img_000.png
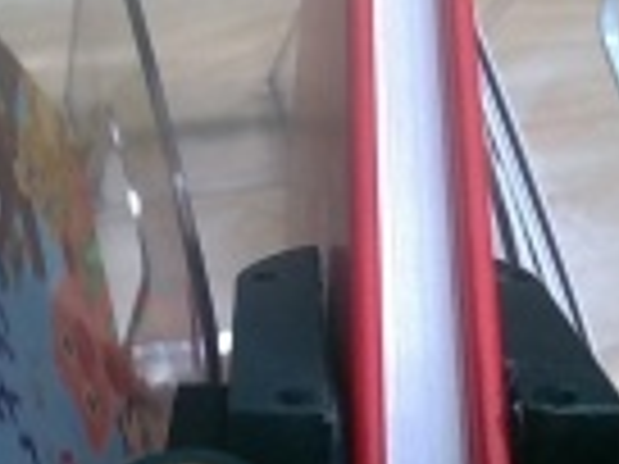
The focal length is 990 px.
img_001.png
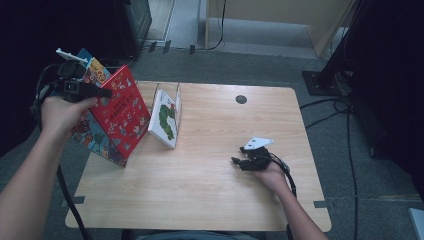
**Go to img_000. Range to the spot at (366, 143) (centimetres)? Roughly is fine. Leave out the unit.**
9

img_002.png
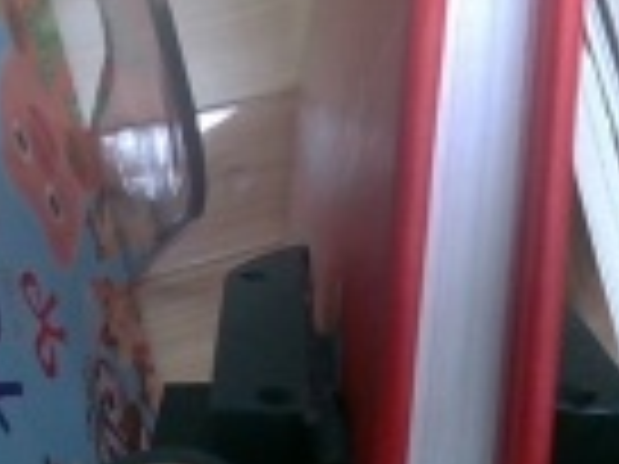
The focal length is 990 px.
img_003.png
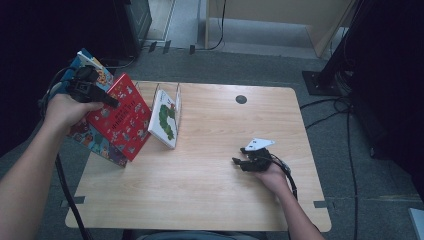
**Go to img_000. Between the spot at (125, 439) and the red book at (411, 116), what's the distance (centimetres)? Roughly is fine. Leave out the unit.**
23

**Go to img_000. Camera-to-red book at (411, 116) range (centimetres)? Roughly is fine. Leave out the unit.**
9

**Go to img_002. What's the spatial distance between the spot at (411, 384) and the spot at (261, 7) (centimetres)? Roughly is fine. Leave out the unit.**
27

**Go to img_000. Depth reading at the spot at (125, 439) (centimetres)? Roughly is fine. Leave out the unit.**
30

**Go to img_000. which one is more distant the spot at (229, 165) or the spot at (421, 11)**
spot at (229, 165)

